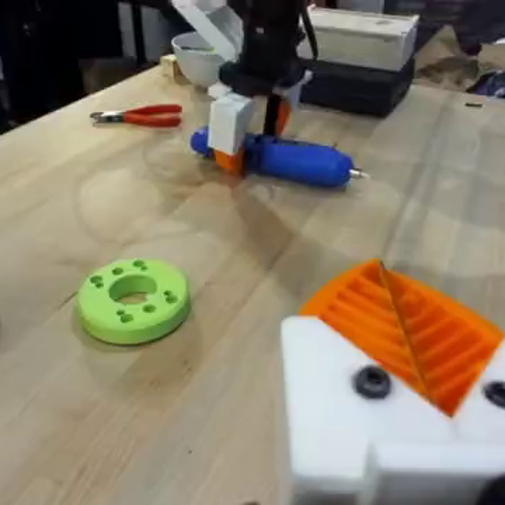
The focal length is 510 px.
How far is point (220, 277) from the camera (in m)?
0.461
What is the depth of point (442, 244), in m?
0.510
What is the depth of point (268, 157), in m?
0.599
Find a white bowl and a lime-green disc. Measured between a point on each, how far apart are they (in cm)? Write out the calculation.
White bowl: pixel (199, 62), depth ~ 81.9 cm
Lime-green disc: pixel (125, 323), depth ~ 38.7 cm
Gap in the image plane ~ 36.3 cm
Depth gap = 81.9 - 38.7 = 43.2 cm
Straight-line distance = sqrt(gap in the image plane**2 + depth gap**2) = sqrt(36.3**2 + 43.2**2) = 56.4 cm
